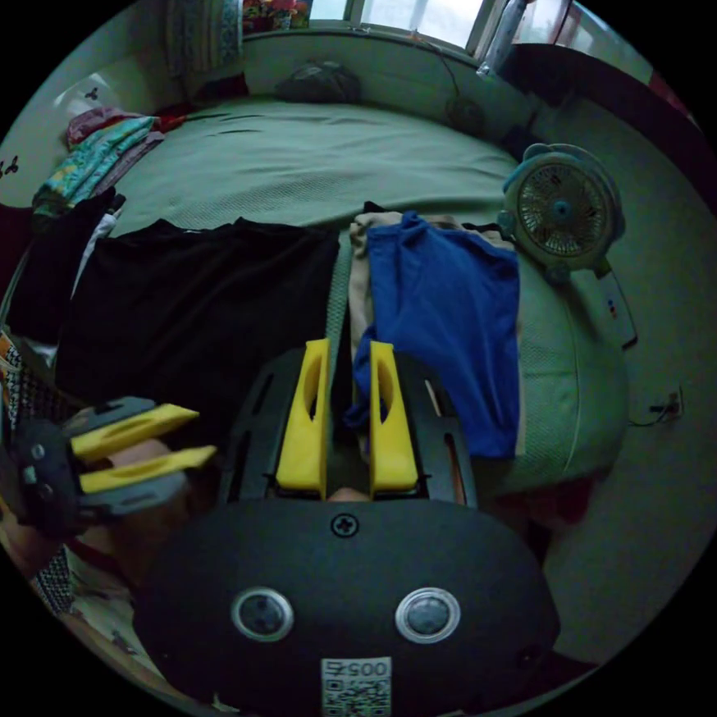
**i need the depth for the spot at (383, 192)
A rough figure will do.**
41 cm

**The spot at (415, 184) or the spot at (282, 336), farther from camera?**
the spot at (415, 184)

**Is the spot at (361, 479) nearer to the camera than the spot at (235, 176), or the other way round?**
the spot at (361, 479)

**Estimate how far from the lens the spot at (237, 313) is. A rough figure will do.**
29 cm

**how far away is the spot at (499, 254) from the spot at (282, 336)
A rough figure will do.**
34 cm

